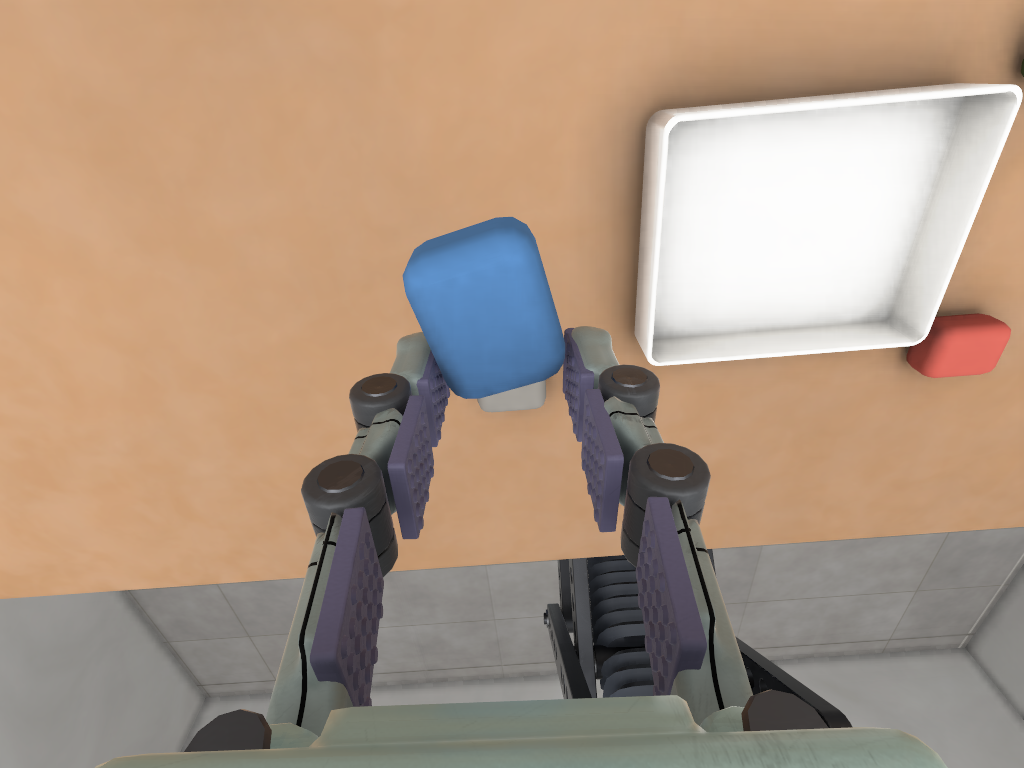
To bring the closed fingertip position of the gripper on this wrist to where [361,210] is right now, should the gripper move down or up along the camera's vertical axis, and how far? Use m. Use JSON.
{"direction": "up", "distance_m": 0.098}

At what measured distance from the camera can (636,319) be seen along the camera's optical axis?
0.31 metres

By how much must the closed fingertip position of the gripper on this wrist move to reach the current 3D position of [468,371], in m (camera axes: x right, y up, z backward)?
(-0.009, 0.006, 0.011)

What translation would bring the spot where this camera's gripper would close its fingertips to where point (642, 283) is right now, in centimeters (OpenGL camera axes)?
(7.6, 6.0, -14.4)

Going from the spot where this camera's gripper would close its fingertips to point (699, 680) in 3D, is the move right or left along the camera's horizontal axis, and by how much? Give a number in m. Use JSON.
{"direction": "right", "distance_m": 0.028}

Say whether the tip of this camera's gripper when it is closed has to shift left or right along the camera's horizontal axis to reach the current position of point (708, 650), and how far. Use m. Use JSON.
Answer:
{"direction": "right", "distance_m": 0.029}

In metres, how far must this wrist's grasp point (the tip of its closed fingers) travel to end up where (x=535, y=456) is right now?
0.24

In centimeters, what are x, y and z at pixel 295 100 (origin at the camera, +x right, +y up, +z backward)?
(-10.7, 14.0, -24.7)

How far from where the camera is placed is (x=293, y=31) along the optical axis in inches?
9.13

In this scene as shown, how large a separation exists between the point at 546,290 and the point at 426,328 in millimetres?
31

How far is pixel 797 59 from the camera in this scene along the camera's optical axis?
0.795ft

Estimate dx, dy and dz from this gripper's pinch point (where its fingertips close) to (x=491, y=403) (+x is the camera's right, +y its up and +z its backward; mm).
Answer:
(-11, -9, -172)

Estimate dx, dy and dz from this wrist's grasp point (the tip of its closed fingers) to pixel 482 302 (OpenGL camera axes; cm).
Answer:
(-0.5, 2.2, 2.1)

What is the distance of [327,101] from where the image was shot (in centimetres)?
24.7

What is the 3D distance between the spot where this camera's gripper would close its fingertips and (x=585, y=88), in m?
0.19

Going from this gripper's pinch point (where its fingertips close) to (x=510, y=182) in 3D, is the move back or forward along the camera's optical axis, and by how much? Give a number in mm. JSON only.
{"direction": "forward", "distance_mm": 129}

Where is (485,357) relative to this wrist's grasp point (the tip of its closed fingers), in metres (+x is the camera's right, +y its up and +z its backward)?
(-0.005, 0.009, 0.013)

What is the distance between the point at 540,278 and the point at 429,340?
32 millimetres

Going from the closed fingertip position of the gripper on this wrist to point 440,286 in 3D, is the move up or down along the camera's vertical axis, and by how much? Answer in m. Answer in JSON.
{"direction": "up", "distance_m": 0.026}

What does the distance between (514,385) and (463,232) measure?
0.135ft
